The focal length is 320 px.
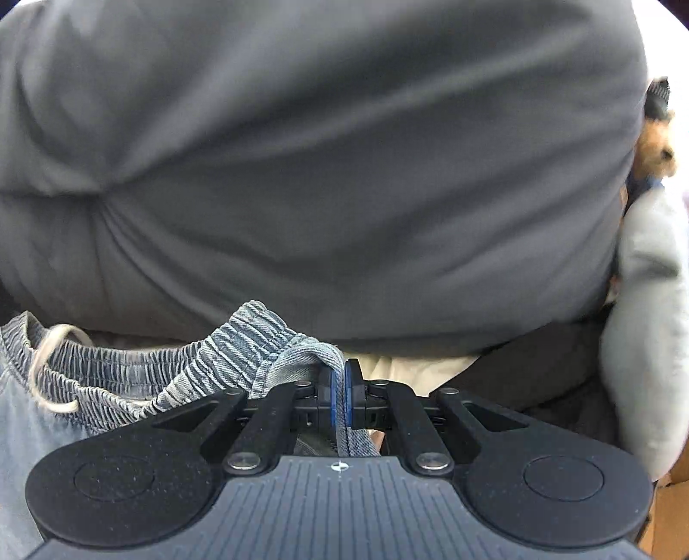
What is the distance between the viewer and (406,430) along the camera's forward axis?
69 millimetres

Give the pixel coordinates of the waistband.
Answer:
(241, 345)

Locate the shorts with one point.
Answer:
(43, 422)

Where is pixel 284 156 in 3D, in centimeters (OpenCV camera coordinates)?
(-3.1, -7.8, 17.0)

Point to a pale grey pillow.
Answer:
[646, 323]

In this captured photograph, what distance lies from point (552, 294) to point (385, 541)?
8.66 inches

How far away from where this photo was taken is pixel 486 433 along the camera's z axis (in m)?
0.063

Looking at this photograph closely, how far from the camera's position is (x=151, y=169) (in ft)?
0.577

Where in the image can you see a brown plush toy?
(654, 147)

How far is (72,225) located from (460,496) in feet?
1.051

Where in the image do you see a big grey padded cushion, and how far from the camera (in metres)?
(323,172), 0.176 metres

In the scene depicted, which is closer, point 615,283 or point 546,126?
point 546,126

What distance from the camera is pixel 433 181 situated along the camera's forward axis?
0.171 m

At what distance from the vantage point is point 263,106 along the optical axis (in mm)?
148

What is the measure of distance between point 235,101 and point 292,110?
3.3 centimetres

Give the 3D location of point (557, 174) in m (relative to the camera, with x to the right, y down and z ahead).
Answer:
(0.134, -0.073, 0.155)

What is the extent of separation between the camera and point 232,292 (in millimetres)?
246

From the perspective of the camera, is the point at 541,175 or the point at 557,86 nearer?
the point at 557,86

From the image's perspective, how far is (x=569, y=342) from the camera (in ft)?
0.690

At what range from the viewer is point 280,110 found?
5.89 inches

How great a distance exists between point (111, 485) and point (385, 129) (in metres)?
0.179

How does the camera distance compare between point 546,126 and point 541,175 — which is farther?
point 541,175
